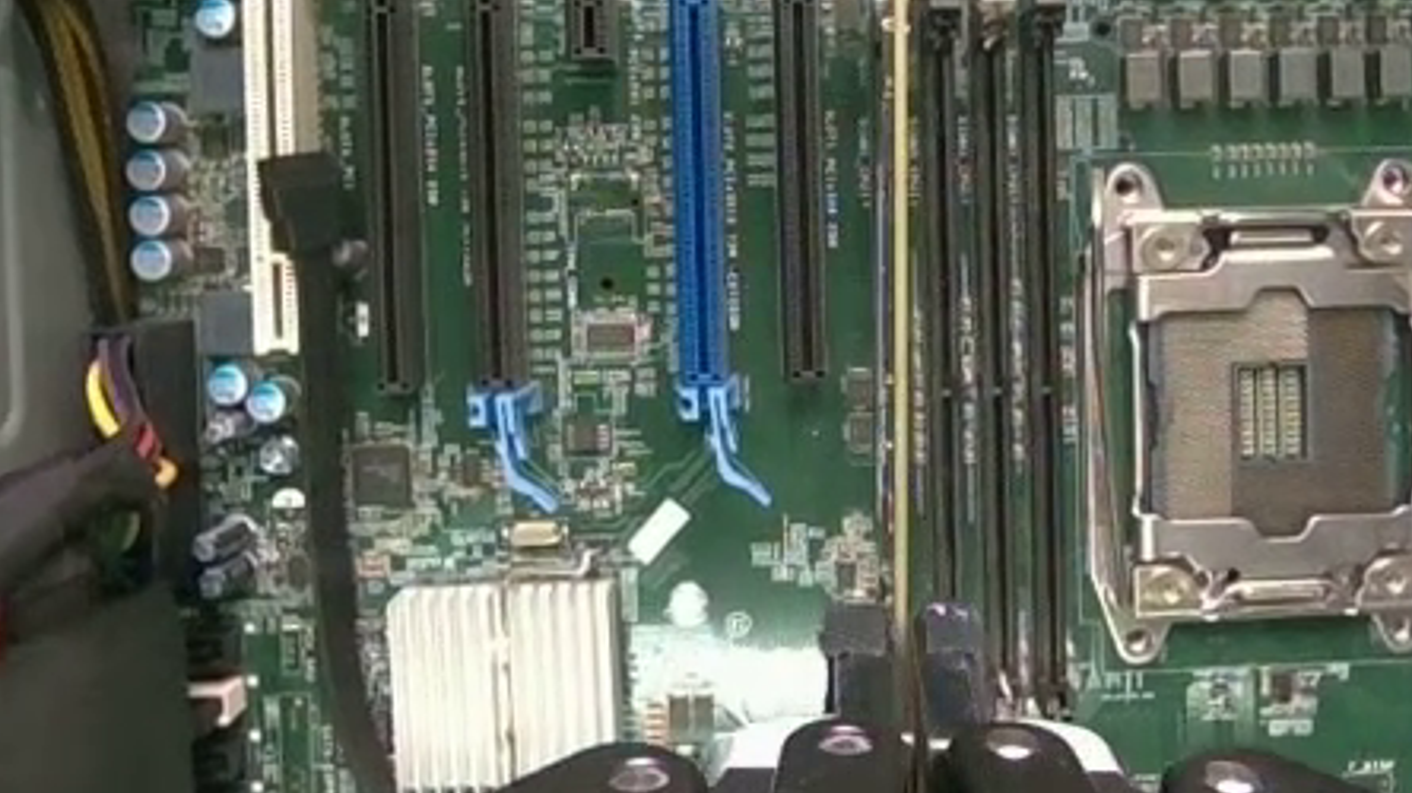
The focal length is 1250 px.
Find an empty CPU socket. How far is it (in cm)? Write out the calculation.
Pixel: (1273, 410)
Opposite edges: (1259, 212), (1274, 621)
Apparent size = sqrt((1274 - 1259)^2 + (621 - 212)^2) = 409 px
Actual size: about 8.5 cm
Depth = focal length * actual size / apparent size = 1250 * 8.5 / 409 = 26.0 cm
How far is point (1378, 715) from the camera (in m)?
0.26
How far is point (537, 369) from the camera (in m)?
0.26
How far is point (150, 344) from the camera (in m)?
0.24
